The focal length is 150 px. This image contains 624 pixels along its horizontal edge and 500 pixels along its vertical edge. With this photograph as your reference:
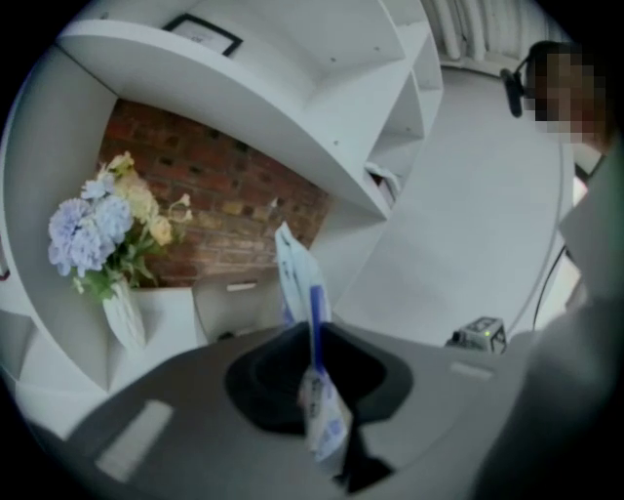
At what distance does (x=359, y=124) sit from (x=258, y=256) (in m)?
0.523

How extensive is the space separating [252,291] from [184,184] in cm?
32.8

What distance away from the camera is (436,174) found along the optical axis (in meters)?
0.358

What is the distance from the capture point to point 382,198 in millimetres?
337

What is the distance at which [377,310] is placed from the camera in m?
0.463

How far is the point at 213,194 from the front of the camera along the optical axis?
1.122 feet

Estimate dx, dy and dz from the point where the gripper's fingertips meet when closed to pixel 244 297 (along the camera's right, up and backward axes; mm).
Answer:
(-188, -68, -243)

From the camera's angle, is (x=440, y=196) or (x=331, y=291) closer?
(x=440, y=196)

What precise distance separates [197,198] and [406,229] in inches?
24.23

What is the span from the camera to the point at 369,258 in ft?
1.620

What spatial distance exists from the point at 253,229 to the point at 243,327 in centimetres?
32.4

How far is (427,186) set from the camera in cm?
38.0

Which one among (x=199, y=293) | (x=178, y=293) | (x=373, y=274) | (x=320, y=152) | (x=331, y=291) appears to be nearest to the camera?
(x=320, y=152)

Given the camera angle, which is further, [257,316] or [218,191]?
[257,316]

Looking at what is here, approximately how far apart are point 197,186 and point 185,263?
0.781ft

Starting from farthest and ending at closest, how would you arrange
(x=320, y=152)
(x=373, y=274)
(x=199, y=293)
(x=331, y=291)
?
(x=331, y=291)
(x=373, y=274)
(x=199, y=293)
(x=320, y=152)

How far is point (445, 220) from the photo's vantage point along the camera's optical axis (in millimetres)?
352

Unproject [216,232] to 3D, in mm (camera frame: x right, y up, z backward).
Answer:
(-297, 56, -403)

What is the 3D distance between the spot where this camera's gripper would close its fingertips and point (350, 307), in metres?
0.463

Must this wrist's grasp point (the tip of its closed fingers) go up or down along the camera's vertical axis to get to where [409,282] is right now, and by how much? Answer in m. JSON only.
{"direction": "down", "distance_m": 0.047}

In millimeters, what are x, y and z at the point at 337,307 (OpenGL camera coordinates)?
(98, -223, -556)

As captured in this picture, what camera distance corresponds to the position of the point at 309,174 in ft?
1.155

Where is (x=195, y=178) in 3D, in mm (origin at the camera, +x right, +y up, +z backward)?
(-297, 184, -289)

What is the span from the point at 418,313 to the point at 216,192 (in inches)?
27.60

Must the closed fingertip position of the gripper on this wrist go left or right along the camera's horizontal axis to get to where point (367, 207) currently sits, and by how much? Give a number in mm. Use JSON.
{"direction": "right", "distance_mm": 166}

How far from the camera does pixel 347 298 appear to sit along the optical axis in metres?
0.534

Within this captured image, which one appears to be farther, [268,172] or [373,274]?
[373,274]
